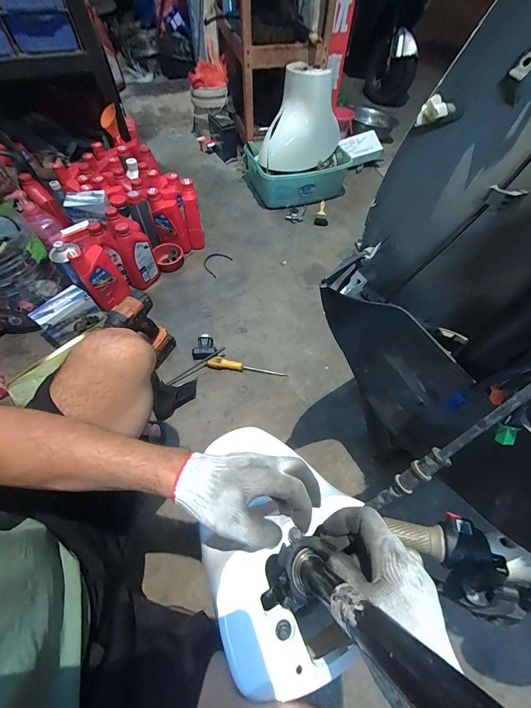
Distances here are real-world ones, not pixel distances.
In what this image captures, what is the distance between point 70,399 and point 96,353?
0.234 ft

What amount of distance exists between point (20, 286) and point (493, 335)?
3.789 feet

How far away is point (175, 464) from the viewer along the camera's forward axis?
30.8 centimetres

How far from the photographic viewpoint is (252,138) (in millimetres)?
1372

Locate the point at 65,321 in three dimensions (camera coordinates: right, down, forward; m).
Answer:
(-0.642, -0.103, 0.895)

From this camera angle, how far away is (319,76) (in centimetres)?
108.1

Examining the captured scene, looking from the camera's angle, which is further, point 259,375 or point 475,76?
point 259,375

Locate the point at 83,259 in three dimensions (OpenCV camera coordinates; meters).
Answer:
(-0.555, -0.289, 0.849)

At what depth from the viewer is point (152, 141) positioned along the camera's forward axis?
193.9 centimetres

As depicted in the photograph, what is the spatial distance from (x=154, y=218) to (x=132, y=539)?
1037 millimetres

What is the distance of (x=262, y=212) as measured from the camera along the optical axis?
4.434 feet

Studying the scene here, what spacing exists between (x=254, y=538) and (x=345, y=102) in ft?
9.386

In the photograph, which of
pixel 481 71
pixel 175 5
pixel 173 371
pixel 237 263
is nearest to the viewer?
pixel 481 71

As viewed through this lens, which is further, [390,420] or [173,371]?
[173,371]

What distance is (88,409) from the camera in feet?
1.284

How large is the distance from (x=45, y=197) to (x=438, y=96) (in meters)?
1.372

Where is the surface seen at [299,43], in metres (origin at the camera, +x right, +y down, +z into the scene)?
(0.149, -1.355, 1.217)

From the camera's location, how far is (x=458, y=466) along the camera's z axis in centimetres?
41.1

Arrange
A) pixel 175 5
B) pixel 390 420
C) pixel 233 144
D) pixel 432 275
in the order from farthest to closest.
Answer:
pixel 175 5, pixel 233 144, pixel 390 420, pixel 432 275

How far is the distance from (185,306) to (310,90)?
3.283 feet

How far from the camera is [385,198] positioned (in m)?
0.321

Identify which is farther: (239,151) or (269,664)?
(239,151)

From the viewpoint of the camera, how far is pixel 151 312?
1.000 m
